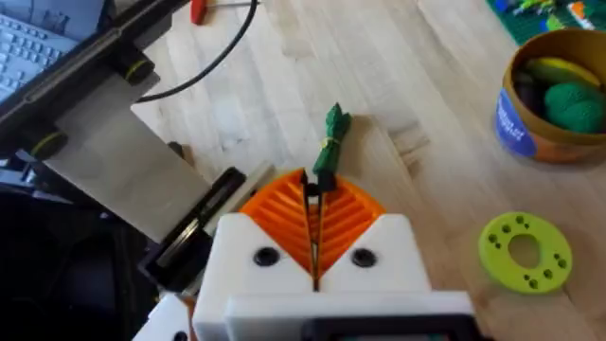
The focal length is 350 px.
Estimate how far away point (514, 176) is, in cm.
44.1
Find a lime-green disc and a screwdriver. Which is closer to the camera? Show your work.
Lime-green disc: at (540, 279), depth ≈ 37.1 cm
Screwdriver: at (199, 18), depth ≈ 63.0 cm
Depths: 37.1 < 63.0
Closer to the camera: lime-green disc
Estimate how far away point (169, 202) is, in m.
0.244
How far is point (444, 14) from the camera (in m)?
0.567
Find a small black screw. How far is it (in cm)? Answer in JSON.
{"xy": [363, 256], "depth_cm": 12.3}
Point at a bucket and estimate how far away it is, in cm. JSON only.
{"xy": [533, 138], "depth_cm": 38.9}
